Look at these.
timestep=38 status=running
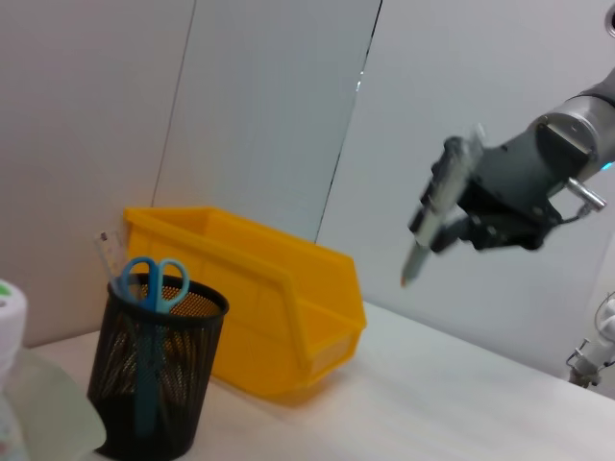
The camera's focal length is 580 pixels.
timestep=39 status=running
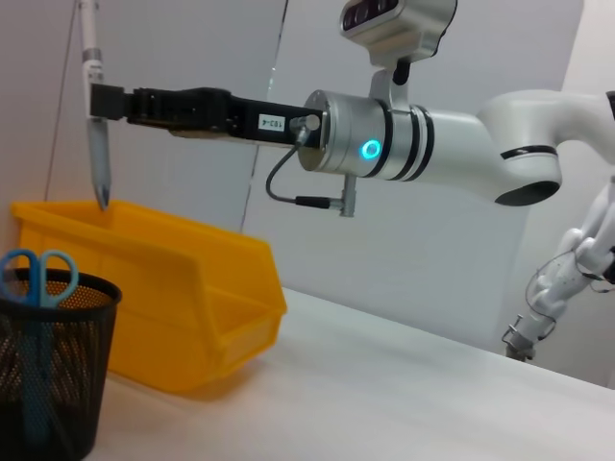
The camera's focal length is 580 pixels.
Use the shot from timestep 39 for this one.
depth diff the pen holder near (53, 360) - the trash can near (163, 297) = -4.6 inches.
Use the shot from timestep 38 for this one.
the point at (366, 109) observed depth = 35.2 inches.
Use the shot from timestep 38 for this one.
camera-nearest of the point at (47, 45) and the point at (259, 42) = The point at (47, 45).
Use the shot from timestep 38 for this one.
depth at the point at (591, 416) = 26.8 inches.
